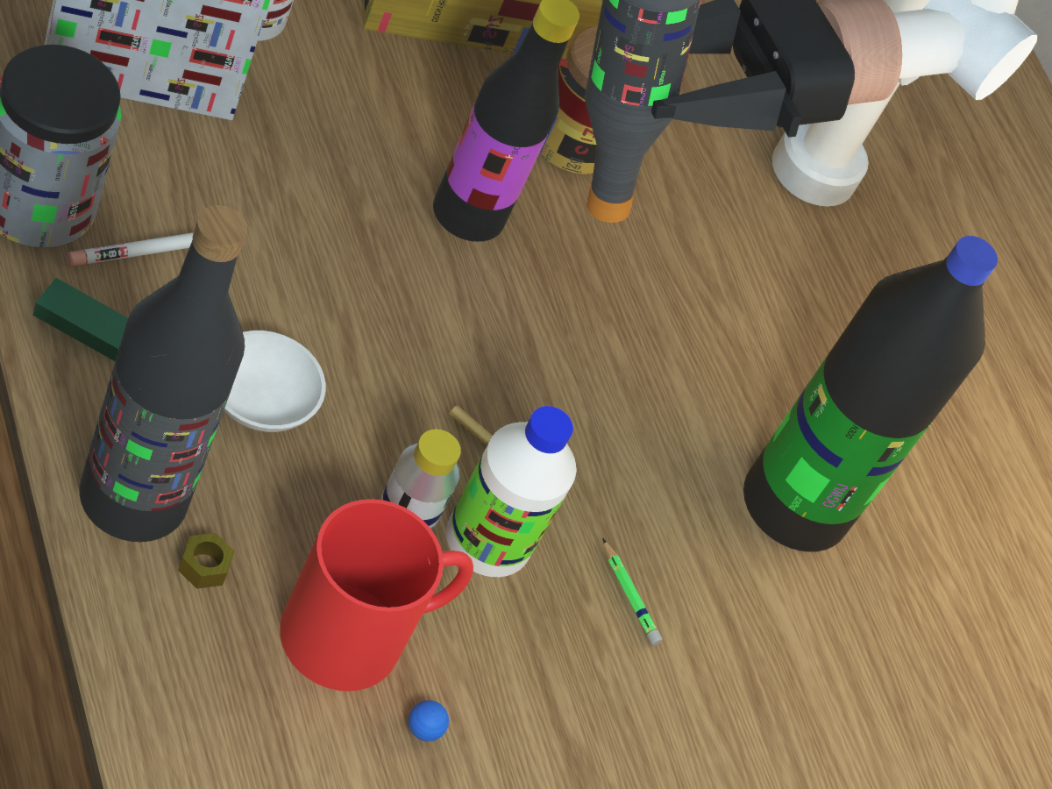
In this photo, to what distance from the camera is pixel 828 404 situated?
5.629ft

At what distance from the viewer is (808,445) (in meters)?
1.748

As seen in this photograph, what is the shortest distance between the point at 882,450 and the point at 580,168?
39.4 cm

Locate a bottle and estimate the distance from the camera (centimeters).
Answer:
(514, 493), 164.6 centimeters

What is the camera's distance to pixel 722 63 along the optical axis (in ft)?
6.925

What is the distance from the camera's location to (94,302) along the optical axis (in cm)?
174.0

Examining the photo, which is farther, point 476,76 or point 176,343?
point 476,76

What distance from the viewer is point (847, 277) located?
79.00 inches

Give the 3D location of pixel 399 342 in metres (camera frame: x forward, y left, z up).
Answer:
(1.824, 0.095, 0.039)

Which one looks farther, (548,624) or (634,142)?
(548,624)

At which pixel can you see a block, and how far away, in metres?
[81, 317], 1.730 metres

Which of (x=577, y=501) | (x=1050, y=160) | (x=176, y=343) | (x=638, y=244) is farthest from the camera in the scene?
(x=1050, y=160)

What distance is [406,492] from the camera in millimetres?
1679

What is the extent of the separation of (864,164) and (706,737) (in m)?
0.572

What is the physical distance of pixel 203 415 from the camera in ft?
5.073

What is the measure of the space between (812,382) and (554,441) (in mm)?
226

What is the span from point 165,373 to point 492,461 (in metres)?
0.256

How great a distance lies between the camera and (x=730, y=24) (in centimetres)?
159.8

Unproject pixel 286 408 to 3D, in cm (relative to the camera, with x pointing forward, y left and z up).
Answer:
(175.2, 17.3, -1.0)
